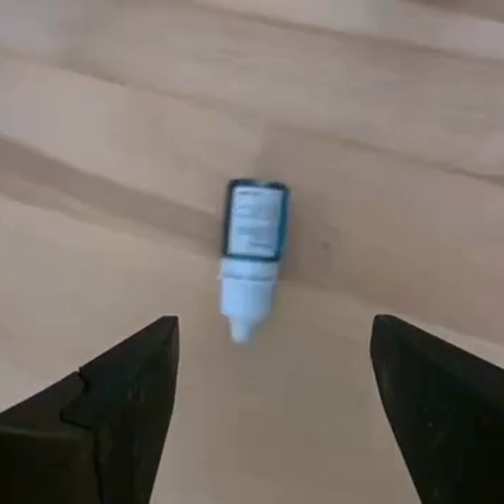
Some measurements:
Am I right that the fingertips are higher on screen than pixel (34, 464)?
yes

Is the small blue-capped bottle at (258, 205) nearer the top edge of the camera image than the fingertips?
yes

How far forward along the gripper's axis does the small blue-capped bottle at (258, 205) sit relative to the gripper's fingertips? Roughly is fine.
3 centimeters

